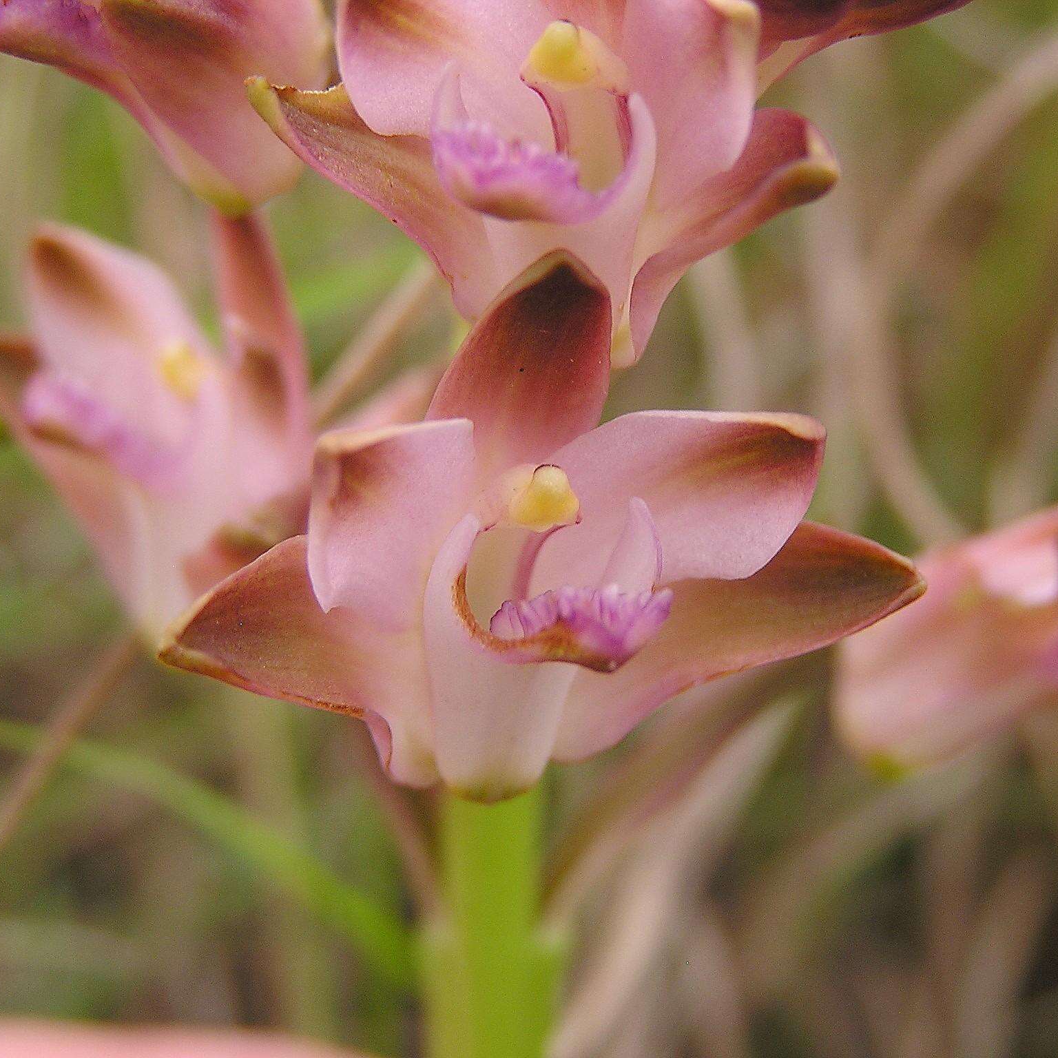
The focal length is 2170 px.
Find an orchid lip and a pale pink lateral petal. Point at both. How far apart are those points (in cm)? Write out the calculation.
Orchid lip: pixel (582, 625), depth ≈ 6.4 cm
Pale pink lateral petal: pixel (741, 629), depth ≈ 7.1 cm
Gap across the image ≈ 0.5 cm
Depth gap = 7.1 − 6.4 = 0.7 cm
Straight-line distance = √(gap across the image² + depth gap²) = √(0.5² + 0.7²) = 0.9 cm
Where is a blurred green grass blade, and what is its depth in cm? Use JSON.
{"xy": [235, 838], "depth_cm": 9.7}
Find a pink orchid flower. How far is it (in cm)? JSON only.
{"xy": [539, 557], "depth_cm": 7.2}
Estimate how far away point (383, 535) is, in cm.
6.7
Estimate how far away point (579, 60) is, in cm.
6.5
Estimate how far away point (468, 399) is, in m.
0.067
